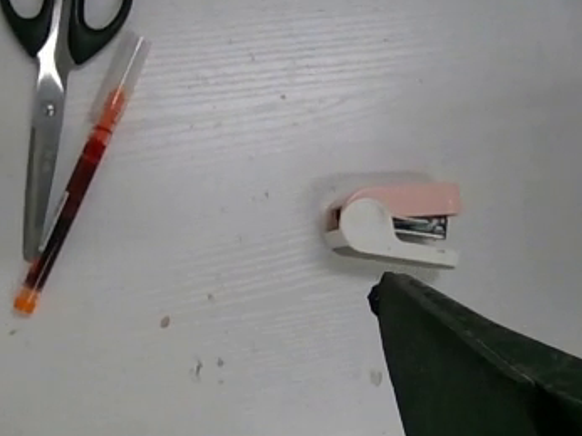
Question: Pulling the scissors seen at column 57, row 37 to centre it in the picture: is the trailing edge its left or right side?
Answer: left

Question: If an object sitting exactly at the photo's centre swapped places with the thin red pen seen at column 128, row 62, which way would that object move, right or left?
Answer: left

